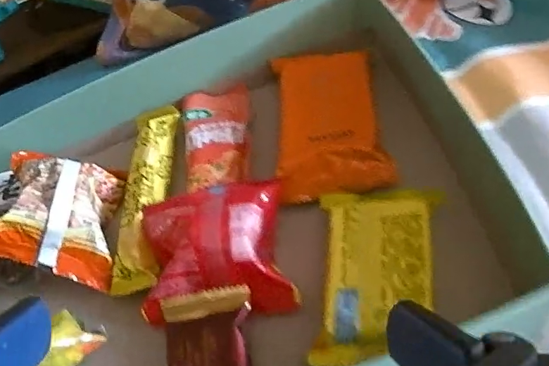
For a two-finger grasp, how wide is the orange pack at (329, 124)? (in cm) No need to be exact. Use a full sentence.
In reality, the orange pack at (329, 124) is 6 cm wide.
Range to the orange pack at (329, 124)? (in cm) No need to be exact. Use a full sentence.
The orange pack at (329, 124) sits 30 cm from the camera.
